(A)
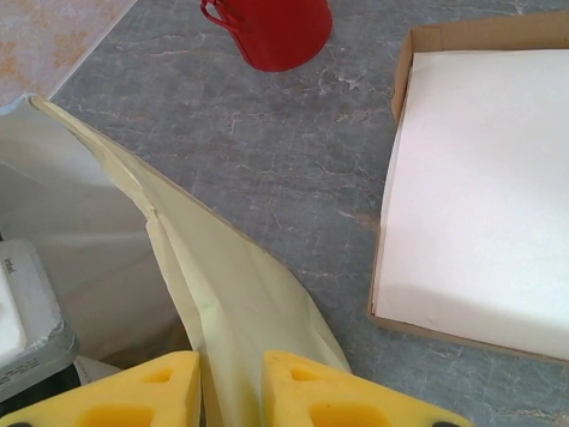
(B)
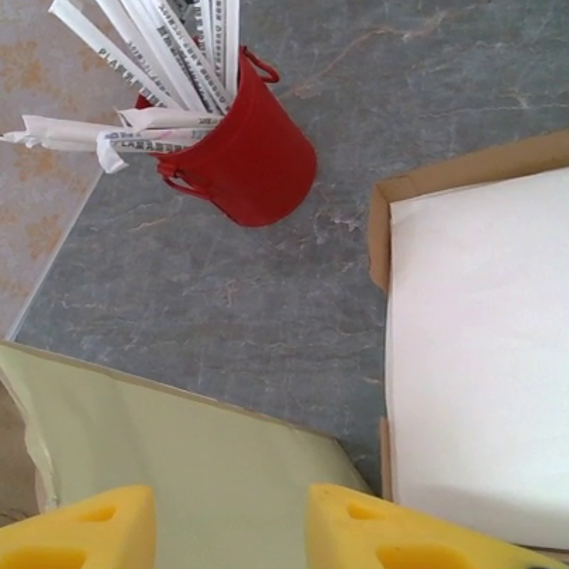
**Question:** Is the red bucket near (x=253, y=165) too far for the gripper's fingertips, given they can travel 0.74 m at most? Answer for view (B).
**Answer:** no

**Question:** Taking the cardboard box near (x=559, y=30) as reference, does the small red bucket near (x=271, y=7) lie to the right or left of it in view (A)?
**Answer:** left

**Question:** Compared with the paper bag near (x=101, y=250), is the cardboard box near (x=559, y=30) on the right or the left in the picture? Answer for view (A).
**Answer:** right

